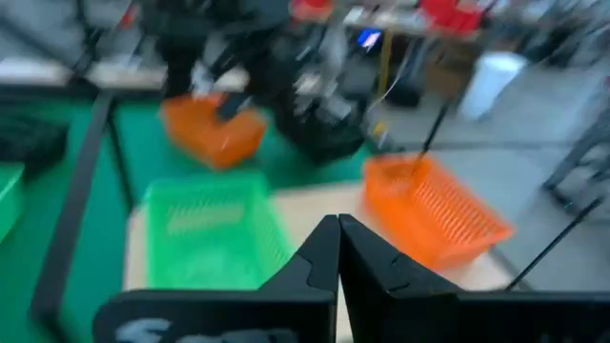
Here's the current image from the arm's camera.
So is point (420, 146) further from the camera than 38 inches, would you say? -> Yes.
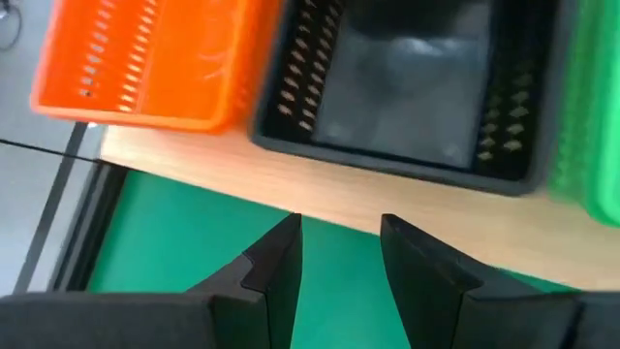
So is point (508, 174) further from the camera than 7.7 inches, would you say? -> No.
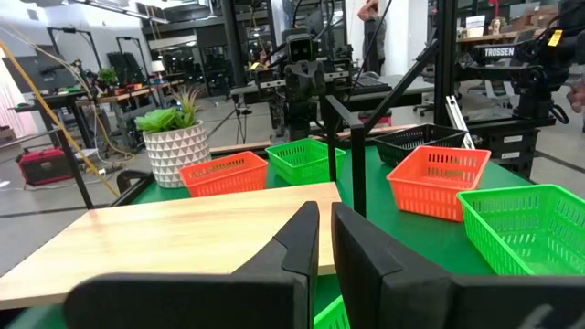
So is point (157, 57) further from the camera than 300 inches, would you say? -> No.
